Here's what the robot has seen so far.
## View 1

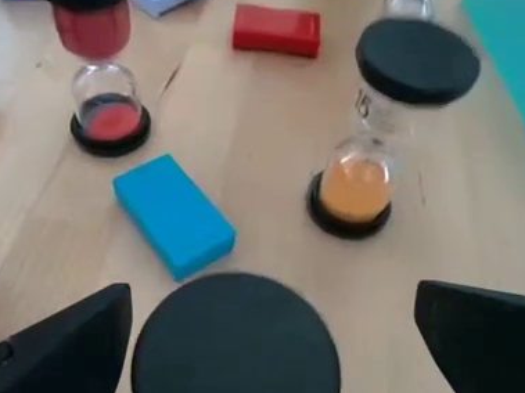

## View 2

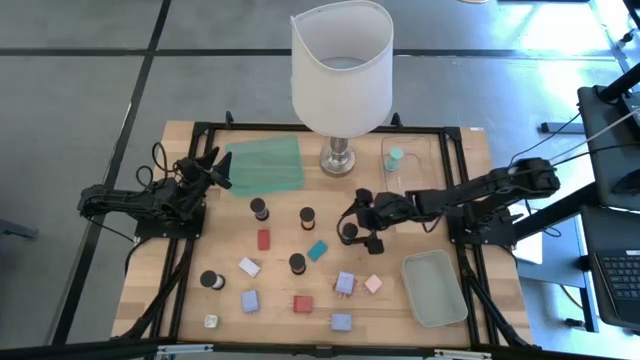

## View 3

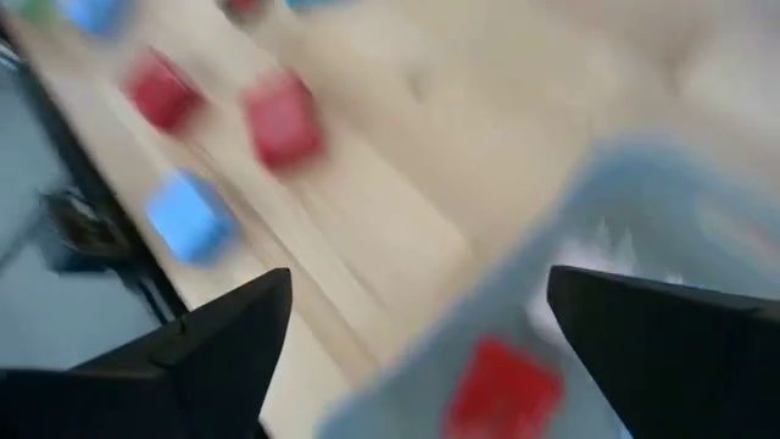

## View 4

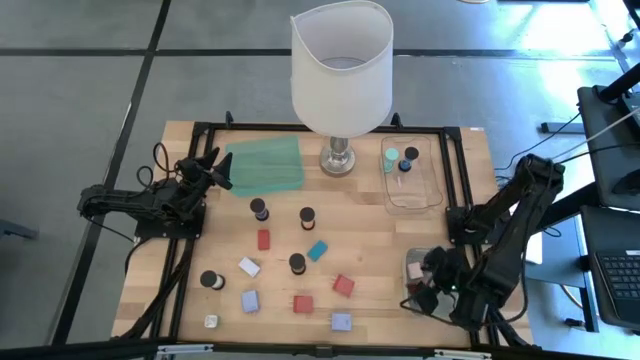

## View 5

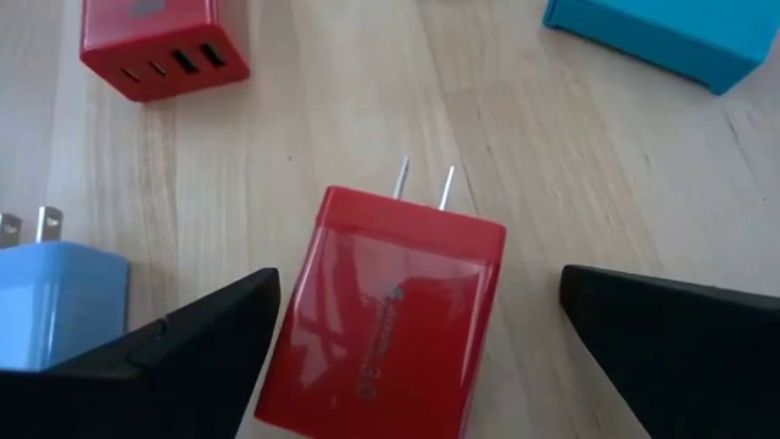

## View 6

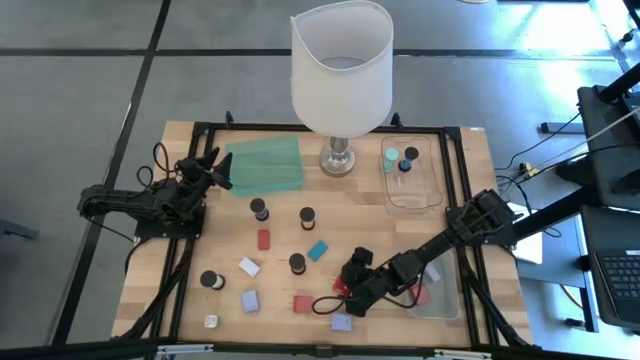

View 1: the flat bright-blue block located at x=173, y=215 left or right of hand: left
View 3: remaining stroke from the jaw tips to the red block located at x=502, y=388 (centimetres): 6.5
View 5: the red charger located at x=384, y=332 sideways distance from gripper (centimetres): 1.1 left
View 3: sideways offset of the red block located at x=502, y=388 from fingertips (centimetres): 4.8 right
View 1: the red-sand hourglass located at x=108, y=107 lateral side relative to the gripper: left
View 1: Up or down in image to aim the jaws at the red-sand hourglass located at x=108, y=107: up
